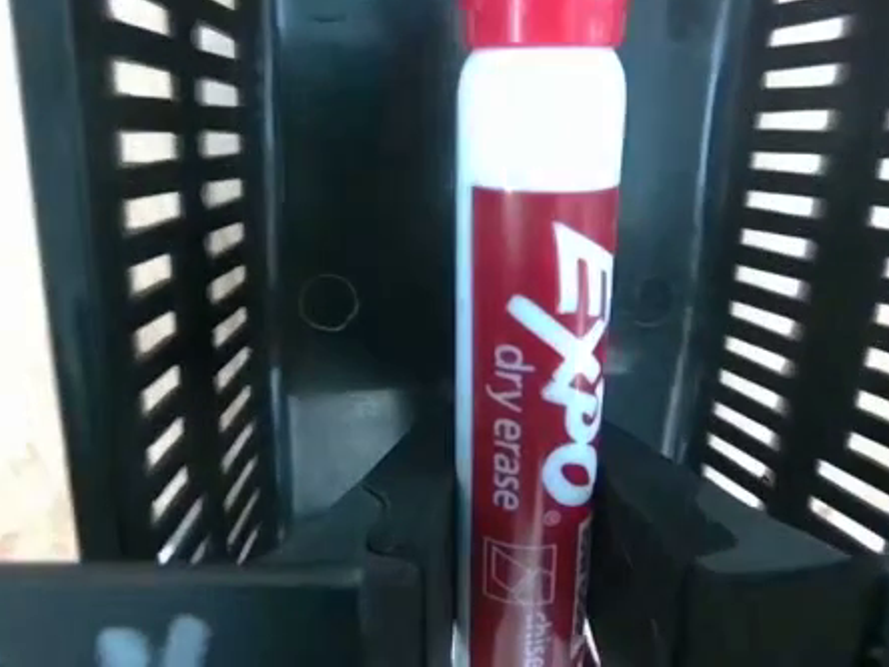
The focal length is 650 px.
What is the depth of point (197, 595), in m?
0.036
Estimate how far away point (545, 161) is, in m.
0.062
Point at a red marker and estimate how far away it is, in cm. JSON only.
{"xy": [541, 347], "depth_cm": 6.7}
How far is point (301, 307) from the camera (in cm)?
11.8
